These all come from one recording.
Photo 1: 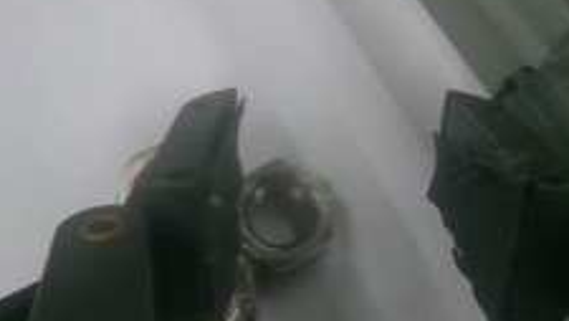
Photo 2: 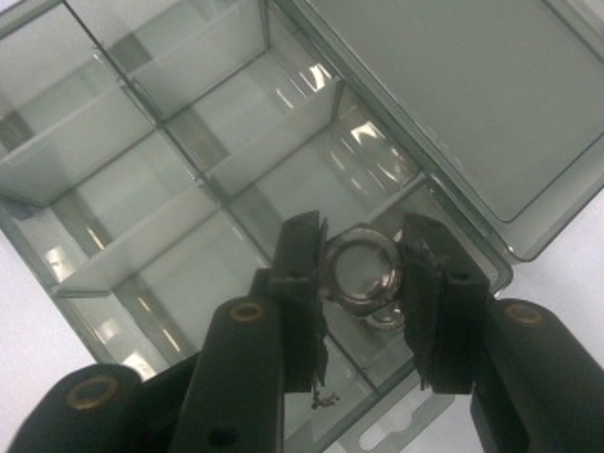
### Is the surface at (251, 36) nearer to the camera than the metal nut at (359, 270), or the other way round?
the metal nut at (359, 270)

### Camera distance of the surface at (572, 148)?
18.8 centimeters

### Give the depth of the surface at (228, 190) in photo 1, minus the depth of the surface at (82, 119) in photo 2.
-7.3 centimeters

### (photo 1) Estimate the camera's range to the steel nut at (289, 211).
12.3 centimeters

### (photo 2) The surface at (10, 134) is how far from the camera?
19.1 centimeters

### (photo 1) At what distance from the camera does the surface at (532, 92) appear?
10.1 centimeters

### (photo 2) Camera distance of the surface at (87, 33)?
18.0 centimeters

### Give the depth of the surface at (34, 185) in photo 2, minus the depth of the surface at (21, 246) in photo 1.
4.4 centimeters

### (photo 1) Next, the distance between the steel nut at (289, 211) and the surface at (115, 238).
6.1 centimeters

